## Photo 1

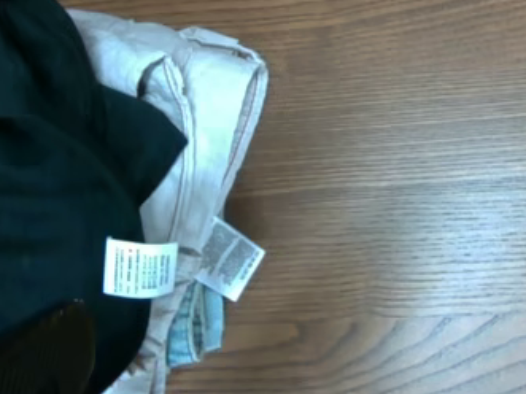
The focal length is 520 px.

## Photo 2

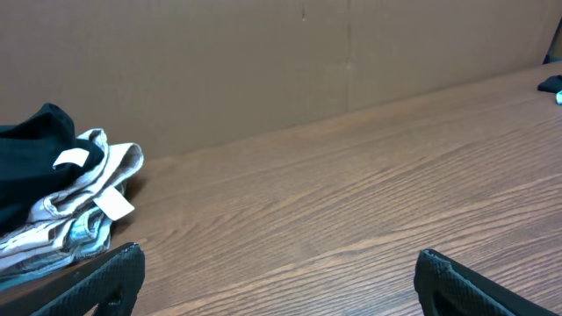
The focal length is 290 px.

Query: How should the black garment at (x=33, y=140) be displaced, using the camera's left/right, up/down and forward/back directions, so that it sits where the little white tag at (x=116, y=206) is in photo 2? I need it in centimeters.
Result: right 9.2 / down 8.9 / forward 2.7
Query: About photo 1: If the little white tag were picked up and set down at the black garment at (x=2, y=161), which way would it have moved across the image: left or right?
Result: left
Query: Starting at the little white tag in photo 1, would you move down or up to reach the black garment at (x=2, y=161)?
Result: up
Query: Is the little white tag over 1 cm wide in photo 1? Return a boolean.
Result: true
